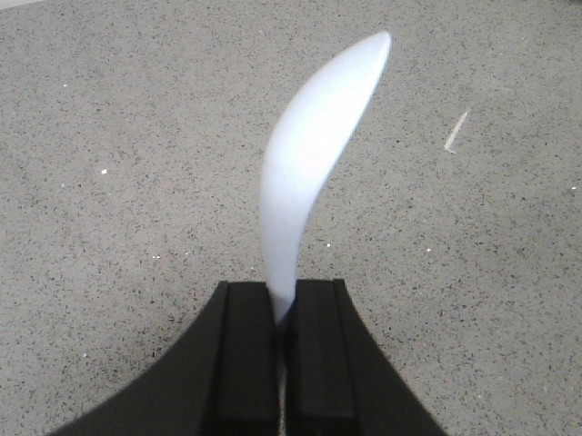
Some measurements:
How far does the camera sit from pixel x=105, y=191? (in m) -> Close to 0.393 m.
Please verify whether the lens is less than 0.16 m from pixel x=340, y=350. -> Yep.
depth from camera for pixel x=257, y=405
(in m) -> 0.074 m or so.
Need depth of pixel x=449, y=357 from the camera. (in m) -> It's 0.336 m away.
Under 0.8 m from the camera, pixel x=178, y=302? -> Yep.
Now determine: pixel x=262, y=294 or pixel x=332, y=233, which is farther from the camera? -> pixel x=332, y=233
